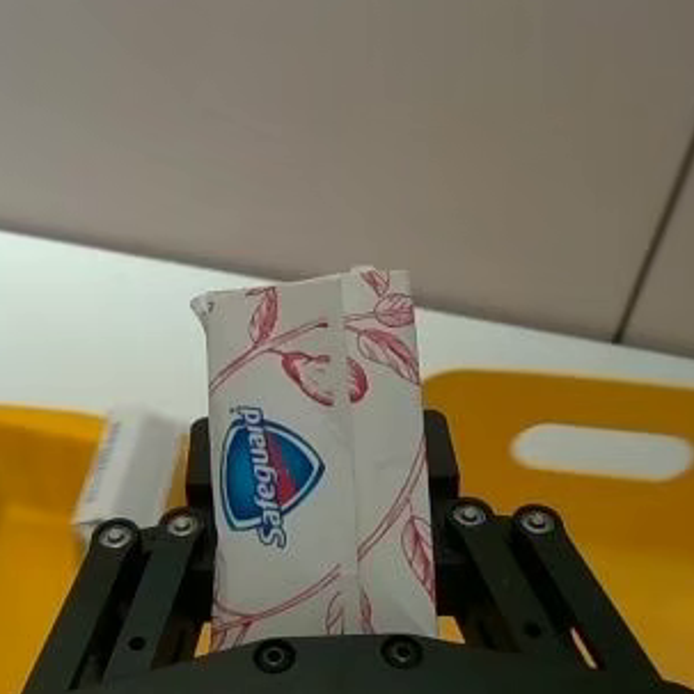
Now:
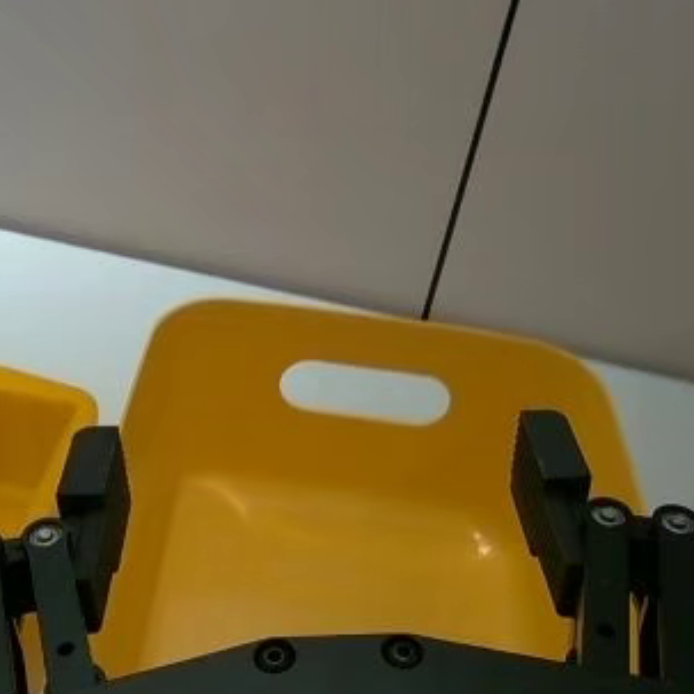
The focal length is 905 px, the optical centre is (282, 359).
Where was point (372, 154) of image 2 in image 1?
[571, 179]
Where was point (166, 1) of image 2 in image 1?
[357, 36]
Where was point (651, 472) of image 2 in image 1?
out of view
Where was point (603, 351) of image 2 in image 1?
out of view
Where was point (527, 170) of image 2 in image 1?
out of view
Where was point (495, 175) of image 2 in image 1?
out of view
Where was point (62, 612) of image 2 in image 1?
on the gripper
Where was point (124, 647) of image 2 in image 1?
out of view
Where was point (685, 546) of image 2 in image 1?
on the gripper
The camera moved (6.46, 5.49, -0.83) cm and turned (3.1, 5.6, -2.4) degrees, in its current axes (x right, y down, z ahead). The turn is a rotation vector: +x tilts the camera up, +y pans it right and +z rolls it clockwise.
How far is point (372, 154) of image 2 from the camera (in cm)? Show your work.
In image 1: (571, 179)
Lens distortion: small
With the camera's turn undone = (571, 179) rotated by (-3.1, -5.6, 2.4) degrees = (480, 243)
Shift in x = 480 - 372 = 108 px
Pixels from centre = 480 - 282 = 198 px
Depth = (focal length · move right - pixels from centre · move ahead) / shift = (905 · 6.46 - 198 · (-0.83)) / 108 = (5846.3 - (-164.34)) / 108 = 6010.64 / 108 = 55.7 cm
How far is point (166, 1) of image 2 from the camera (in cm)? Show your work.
In image 1: (357, 36)
Lens distortion: small
With the camera's turn undone = (357, 36) rotated by (-3.1, -5.6, 2.4) degrees = (280, 93)
Shift in x = 280 - 166 = 114 px
Pixels from centre = 280 - 282 = -2 px
Depth = (focal length · move right - pixels from centre · move ahead) / shift = (905 · 6.46 - (-2) · (-0.83)) / 114 = (5846.3 - 1.66) / 114 = 5844.64 / 114 = 51.3 cm
